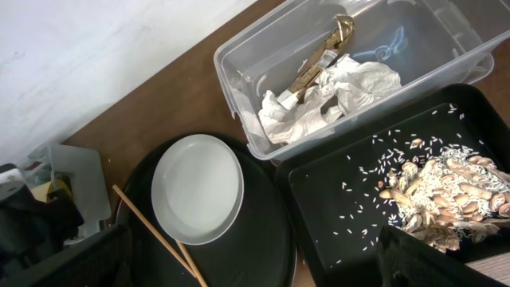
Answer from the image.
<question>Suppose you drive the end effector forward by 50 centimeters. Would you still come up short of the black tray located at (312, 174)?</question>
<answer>no</answer>
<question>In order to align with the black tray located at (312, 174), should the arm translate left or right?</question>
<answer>right</answer>
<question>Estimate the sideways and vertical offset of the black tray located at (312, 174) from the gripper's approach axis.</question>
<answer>right by 8.8 centimeters / down by 13.2 centimeters</answer>
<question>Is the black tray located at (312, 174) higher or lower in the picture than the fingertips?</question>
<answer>higher</answer>
